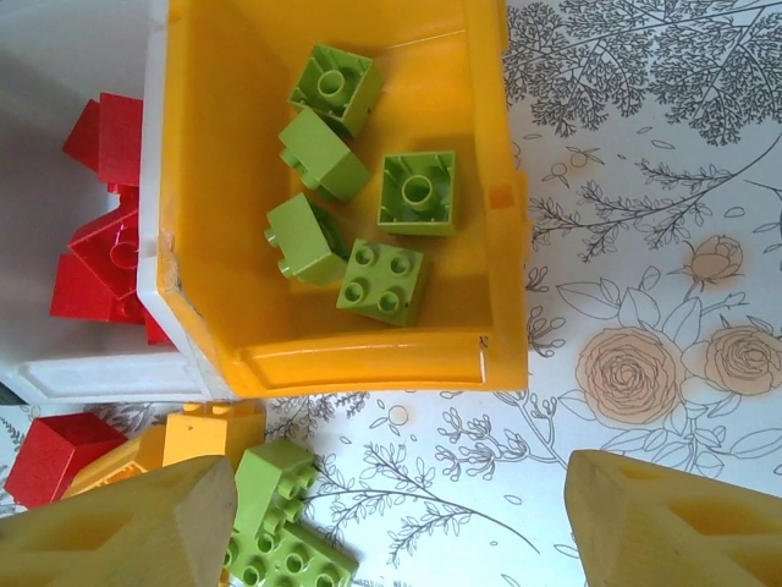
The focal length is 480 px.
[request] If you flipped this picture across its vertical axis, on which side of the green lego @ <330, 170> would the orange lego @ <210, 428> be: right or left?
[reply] Right.
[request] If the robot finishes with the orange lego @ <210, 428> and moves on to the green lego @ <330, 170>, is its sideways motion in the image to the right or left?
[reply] Right.
